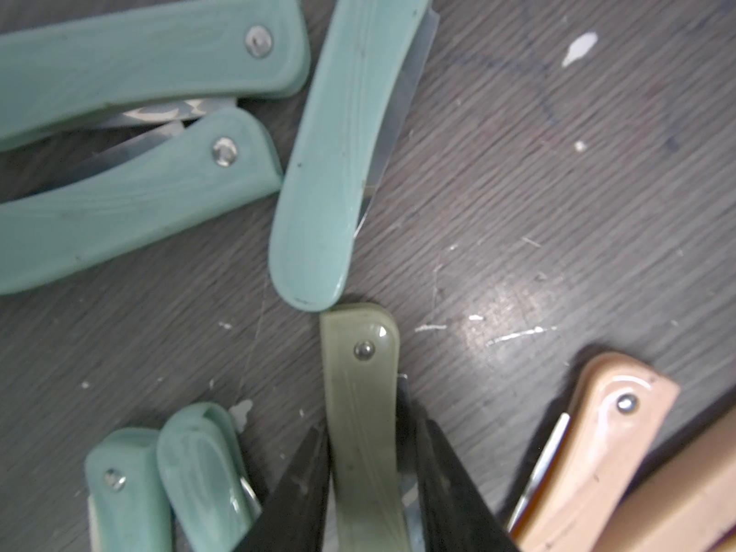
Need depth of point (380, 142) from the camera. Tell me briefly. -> The scene depth at point (380, 142) is 0.078 m.
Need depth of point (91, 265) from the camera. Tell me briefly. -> The scene depth at point (91, 265) is 0.085 m.
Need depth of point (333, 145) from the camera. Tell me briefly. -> The scene depth at point (333, 145) is 0.074 m.
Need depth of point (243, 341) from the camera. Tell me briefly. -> The scene depth at point (243, 341) is 0.091 m.
